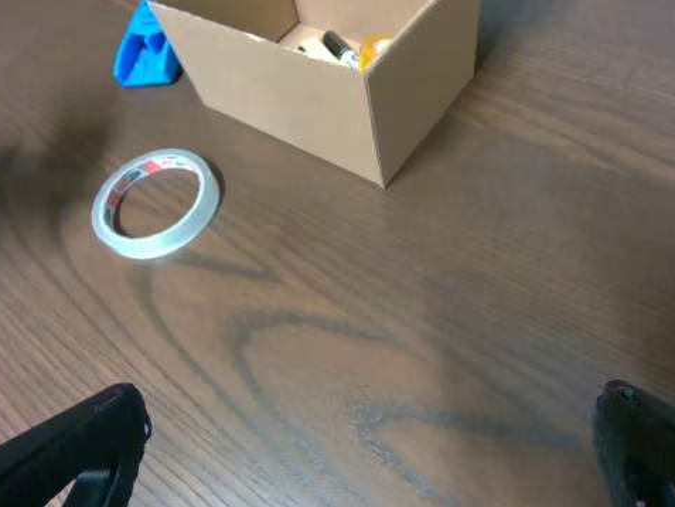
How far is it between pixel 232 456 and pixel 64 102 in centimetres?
37.5

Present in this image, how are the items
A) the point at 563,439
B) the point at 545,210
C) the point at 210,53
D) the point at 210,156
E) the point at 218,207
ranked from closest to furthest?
the point at 563,439, the point at 545,210, the point at 210,53, the point at 218,207, the point at 210,156

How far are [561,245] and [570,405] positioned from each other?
0.10 meters

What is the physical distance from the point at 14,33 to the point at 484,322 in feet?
1.93

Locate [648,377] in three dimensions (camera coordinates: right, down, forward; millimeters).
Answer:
(165, 66, 231)

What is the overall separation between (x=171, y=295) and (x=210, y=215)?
6.4 centimetres

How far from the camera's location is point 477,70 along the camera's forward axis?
0.37 meters

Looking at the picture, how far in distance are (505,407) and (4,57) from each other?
1.940 ft

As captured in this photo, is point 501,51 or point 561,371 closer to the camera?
point 561,371

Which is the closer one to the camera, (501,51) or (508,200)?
(508,200)

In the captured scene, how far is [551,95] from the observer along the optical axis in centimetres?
34.2

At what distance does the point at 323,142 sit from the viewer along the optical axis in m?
0.32

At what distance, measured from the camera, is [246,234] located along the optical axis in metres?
0.33

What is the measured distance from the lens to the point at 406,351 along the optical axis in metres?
0.26

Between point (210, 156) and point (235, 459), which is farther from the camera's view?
point (210, 156)

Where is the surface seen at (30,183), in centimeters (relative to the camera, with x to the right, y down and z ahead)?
(-25.5, -5.9, 39.6)

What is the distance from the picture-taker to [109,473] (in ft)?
0.29

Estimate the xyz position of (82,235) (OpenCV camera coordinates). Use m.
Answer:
(-0.191, -0.013, 0.357)

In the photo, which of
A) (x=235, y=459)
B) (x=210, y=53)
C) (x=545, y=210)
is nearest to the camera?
(x=235, y=459)

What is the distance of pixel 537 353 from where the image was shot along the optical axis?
249 mm

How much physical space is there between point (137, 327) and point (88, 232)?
100 mm

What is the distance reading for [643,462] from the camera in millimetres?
76

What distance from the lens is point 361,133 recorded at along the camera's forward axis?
0.28 meters
